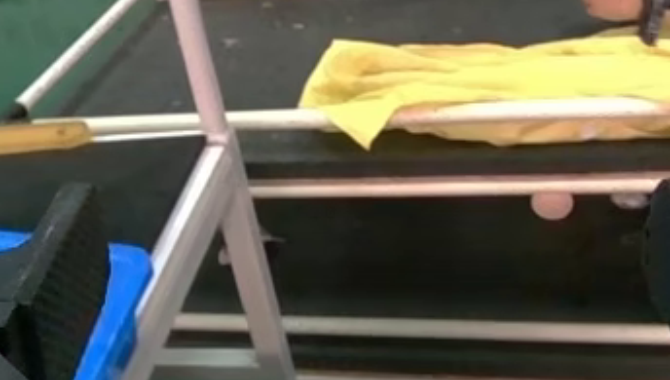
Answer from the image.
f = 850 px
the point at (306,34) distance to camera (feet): 5
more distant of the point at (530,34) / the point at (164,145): point at (530,34)
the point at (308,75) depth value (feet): 4
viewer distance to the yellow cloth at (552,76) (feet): 4
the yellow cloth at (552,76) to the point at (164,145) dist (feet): 2
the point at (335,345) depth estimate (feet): 5
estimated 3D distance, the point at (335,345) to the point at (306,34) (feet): 2
